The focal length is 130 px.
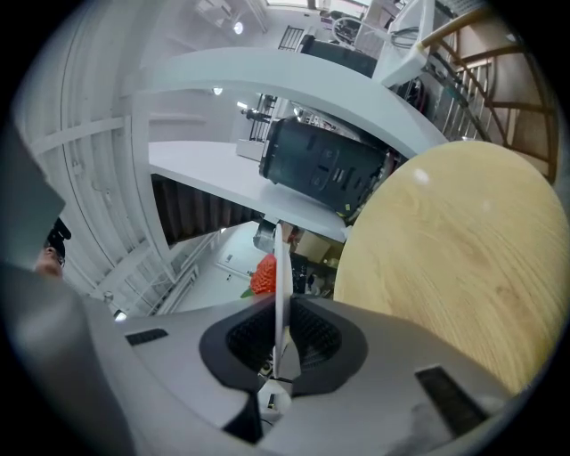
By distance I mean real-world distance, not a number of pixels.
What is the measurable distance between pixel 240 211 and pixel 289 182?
2113 mm

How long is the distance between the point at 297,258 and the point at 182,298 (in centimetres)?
324.1

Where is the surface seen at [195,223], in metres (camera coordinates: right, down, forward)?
(-1.748, -0.029, 2.298)

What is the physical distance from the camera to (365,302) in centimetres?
28.8

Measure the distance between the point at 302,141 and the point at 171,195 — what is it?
6.454 feet

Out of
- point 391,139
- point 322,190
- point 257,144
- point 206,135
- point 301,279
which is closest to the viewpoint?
point 391,139

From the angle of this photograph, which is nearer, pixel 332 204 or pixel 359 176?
pixel 359 176

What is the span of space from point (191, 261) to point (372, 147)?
365.4 cm

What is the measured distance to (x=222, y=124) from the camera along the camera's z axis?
420.1 centimetres

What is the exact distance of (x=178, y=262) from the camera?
2.27 meters

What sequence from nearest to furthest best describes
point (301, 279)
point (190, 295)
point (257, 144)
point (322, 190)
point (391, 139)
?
point (391, 139) < point (301, 279) < point (322, 190) < point (257, 144) < point (190, 295)

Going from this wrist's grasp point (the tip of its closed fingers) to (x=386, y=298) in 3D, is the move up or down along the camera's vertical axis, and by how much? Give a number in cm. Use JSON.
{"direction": "down", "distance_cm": 11.3}

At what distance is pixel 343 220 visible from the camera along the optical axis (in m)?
1.31

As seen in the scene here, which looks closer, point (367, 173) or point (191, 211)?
point (367, 173)

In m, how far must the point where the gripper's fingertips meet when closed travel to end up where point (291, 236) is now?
1.61

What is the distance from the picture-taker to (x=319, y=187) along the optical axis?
104.2 centimetres

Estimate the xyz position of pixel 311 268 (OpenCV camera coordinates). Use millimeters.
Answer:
(201, 348, 1018)

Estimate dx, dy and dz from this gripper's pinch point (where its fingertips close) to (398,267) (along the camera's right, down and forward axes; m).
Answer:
(0.257, 0.043, 0.130)

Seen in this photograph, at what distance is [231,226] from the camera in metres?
2.94

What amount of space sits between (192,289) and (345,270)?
11.984 feet

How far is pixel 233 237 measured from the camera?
4.38m

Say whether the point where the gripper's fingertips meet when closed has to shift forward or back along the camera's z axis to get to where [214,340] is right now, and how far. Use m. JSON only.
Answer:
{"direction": "back", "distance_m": 0.066}

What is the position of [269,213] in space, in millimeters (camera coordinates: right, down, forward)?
(-138, -95, 1110)

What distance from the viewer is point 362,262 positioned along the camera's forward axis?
368 millimetres

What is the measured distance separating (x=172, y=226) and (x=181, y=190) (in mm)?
656

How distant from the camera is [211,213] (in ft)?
7.89

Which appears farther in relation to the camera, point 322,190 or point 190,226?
point 190,226
